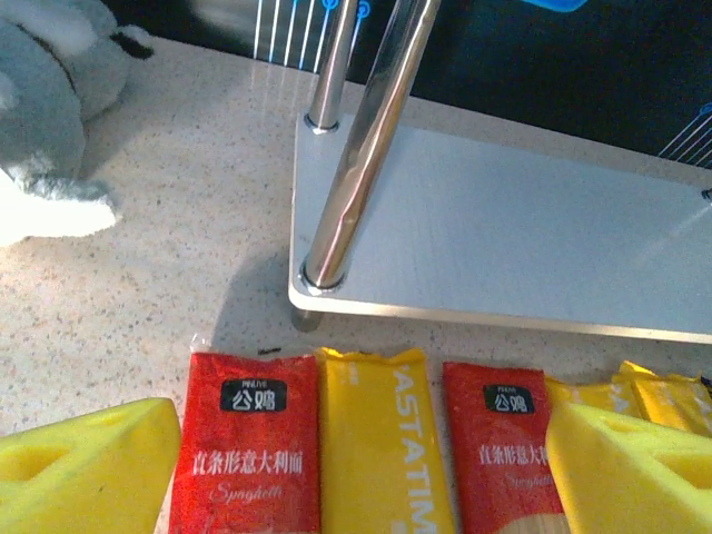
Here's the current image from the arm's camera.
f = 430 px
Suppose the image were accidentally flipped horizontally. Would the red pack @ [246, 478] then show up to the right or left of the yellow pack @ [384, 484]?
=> right
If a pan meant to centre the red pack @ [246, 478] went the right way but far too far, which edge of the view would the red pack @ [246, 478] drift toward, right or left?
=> right
